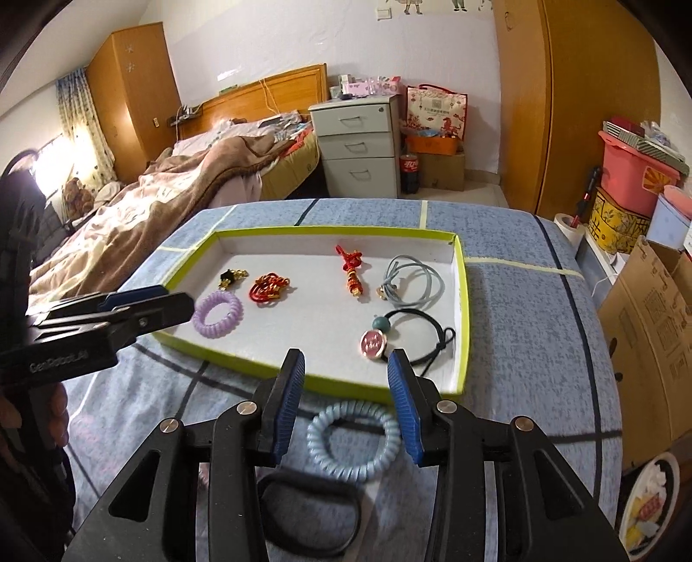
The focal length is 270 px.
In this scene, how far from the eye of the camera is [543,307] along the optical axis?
0.182m

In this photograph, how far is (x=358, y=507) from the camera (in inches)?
4.42

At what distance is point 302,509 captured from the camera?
11.4 cm

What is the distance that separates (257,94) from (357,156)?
0.969m

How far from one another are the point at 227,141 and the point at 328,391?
3.771 feet

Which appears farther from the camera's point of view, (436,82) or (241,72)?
(241,72)

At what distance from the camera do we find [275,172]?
1000mm

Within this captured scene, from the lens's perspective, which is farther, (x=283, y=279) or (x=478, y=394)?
(x=283, y=279)

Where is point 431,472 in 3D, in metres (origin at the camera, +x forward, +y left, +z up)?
(0.120, -0.050, -0.103)

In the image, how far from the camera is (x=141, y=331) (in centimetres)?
11.3

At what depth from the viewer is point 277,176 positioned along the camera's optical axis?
1.019m

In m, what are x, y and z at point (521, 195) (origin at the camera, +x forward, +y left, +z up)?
(0.922, -0.774, 0.417)

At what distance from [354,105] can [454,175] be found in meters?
0.700

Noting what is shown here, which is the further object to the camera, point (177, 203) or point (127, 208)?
point (127, 208)

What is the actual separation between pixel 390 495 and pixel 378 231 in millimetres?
212

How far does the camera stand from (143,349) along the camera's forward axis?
216 mm

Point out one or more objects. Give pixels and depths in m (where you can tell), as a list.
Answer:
- grey tie [414,277]
- purple coil tie [215,314]
- light-blue coil tie [353,438]
- pink disc [376,343]: 0.179 m
- black band [309,517]

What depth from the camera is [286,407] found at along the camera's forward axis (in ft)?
0.270
